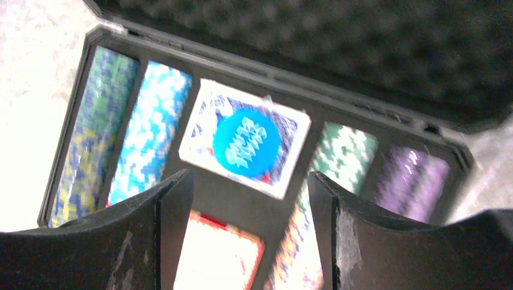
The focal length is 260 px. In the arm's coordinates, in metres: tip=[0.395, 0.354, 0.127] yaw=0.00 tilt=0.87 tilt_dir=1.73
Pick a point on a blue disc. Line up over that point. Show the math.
Blue disc: at (245, 142)
Where the gripper would land: (263, 168)
Error right in the image: about -0.013 m
Error up in the image: about 0.019 m
Image right, in the arm's axes = (cos(yaw), sin(yaw)) = (cos(0.00), sin(0.00)) = (1.000, 0.000)
Image up, in the arm's axes = (-sin(yaw), cos(yaw)) = (0.000, 1.000)
Move = error right * image right + error up * image up = -0.013 * (1.000, 0.000) + 0.019 * (0.000, 1.000) = (-0.013, 0.019) m
New position = tip + move = (0.395, 0.354) + (-0.013, 0.019) = (0.382, 0.373) m
Distance to move = sqrt((-0.013)^2 + 0.019^2) = 0.023 m
Already lined up (within 0.02 m)? 0.023 >= 0.02, so no
